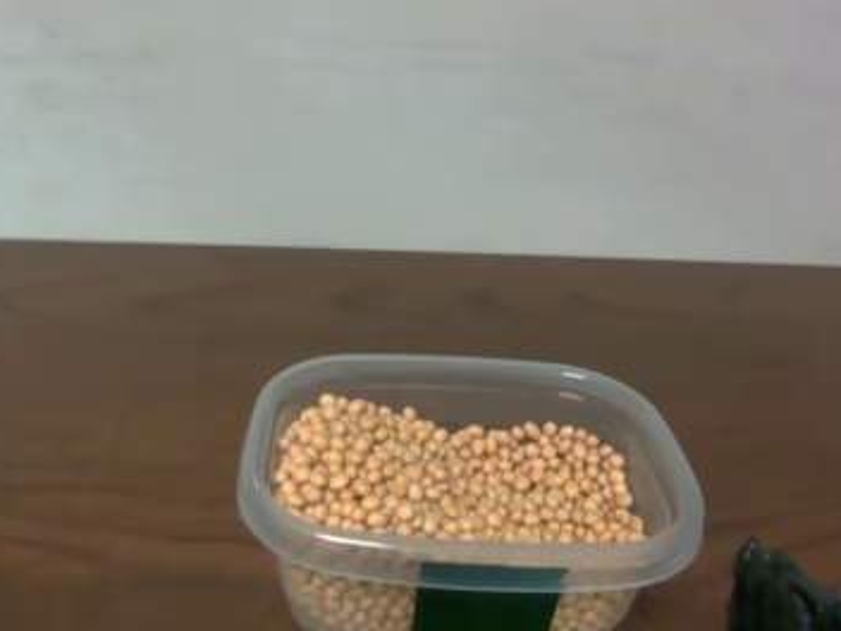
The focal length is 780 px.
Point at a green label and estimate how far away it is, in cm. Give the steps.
Pixel: (481, 627)
Edge pixels: (417, 600), (548, 627)
Apparent span = sqrt((548 - 417)^2 + (627 - 600)^2) = 134 px
Real span ≈ 4.8 cm
Depth = focal length * real span / apparent span = 780 * 4.8 / 134 = 27.9 cm
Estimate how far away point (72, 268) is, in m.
0.586
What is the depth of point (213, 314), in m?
0.530
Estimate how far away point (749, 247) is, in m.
0.616
